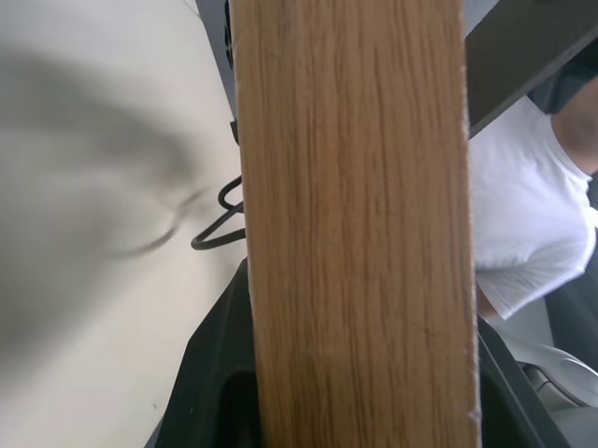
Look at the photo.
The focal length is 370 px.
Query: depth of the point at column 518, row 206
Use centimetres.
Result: 75.4 cm
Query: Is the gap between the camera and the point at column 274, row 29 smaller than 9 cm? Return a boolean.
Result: True
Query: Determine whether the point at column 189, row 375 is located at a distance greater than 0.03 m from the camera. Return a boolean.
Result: True
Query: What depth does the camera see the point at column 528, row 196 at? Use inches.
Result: 29.6 in
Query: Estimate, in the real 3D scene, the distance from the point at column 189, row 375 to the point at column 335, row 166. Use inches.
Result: 1.7 in
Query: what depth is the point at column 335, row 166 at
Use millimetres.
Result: 57 mm
